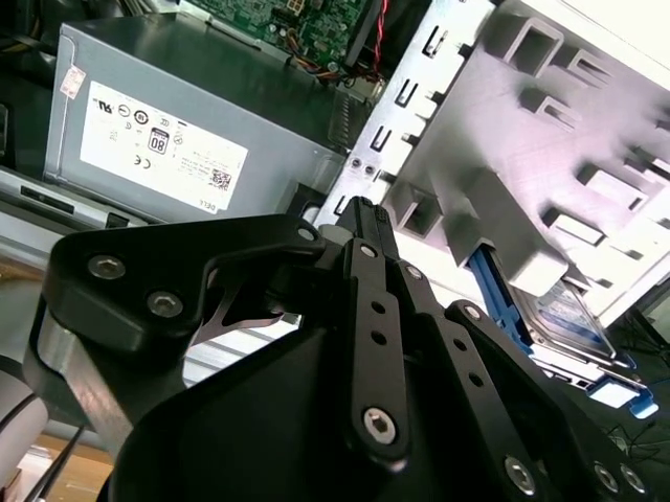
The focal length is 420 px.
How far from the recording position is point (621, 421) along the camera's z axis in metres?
1.75

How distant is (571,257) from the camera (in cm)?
40.8

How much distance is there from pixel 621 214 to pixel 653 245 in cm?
6.3

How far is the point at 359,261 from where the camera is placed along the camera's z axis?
0.11m

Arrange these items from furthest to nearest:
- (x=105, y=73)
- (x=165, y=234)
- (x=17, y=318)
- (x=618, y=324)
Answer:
(x=618, y=324)
(x=17, y=318)
(x=105, y=73)
(x=165, y=234)

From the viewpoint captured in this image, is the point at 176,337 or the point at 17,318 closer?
the point at 176,337

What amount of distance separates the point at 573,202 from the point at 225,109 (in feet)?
1.07

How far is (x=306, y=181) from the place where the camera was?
212 mm

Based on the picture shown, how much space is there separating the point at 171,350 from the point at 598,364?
0.30 meters

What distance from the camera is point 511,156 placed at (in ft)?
1.17

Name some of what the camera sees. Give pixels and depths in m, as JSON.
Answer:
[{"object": "disk", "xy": [566, 313], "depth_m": 0.323}]

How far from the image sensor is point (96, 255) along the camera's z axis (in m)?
0.08

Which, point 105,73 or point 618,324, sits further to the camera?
point 618,324

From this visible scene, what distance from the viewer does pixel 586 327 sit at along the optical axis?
1.037 ft

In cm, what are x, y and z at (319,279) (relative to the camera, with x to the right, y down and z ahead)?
(-0.4, 0.8, 11.2)

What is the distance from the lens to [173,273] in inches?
3.20

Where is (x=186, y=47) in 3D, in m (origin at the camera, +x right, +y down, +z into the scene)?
(-0.084, -0.115, 0.234)

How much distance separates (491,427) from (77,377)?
0.07 meters
